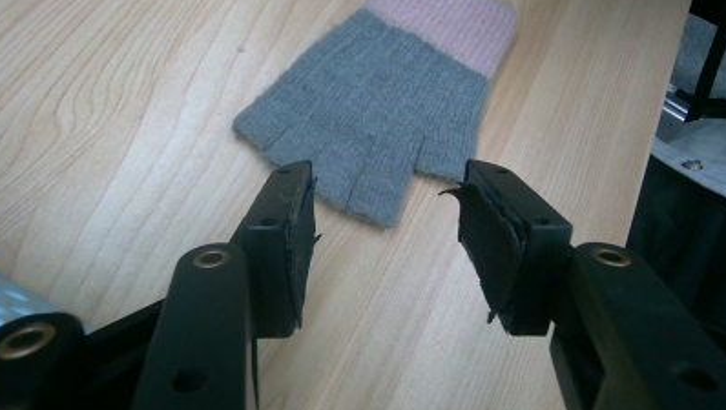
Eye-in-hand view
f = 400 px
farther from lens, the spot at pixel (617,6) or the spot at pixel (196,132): spot at pixel (617,6)
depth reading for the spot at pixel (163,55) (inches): 8.0
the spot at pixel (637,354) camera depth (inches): 2.1
